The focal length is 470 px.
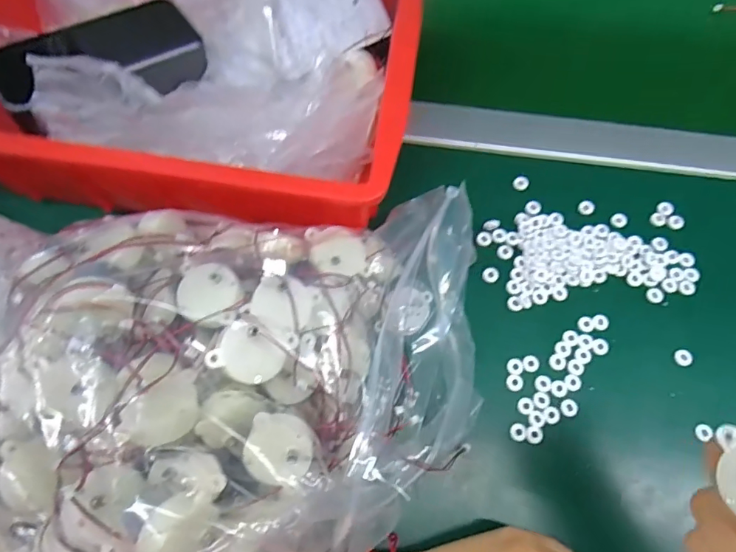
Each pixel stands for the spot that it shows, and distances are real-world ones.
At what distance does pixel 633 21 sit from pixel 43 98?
28.47 inches

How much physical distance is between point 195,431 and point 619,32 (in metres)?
0.754

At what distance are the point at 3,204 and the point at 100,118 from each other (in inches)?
4.64

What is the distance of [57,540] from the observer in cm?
19.8

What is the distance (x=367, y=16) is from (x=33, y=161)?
0.829 ft

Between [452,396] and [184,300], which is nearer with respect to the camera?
[184,300]

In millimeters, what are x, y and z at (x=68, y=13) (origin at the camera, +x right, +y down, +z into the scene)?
(-224, -196, 353)

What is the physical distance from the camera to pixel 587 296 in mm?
340

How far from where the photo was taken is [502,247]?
350 millimetres

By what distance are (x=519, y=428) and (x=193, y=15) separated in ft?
1.198

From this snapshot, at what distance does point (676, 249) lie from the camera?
1.158 feet

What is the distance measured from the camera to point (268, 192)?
0.290m

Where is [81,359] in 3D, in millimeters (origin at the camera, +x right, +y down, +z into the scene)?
(-117, 34, 193)

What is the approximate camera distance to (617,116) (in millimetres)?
721

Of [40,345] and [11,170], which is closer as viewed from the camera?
[40,345]

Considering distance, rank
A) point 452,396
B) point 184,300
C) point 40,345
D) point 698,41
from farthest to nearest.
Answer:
1. point 698,41
2. point 452,396
3. point 184,300
4. point 40,345

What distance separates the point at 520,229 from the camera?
0.355 metres

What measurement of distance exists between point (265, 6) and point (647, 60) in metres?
0.593

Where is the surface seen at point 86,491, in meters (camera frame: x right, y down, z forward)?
(-0.116, 0.089, 0.195)

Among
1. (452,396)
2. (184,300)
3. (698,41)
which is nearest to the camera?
(184,300)

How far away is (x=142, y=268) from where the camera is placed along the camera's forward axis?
0.800 ft

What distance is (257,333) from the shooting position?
221 mm

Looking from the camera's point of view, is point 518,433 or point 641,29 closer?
point 518,433
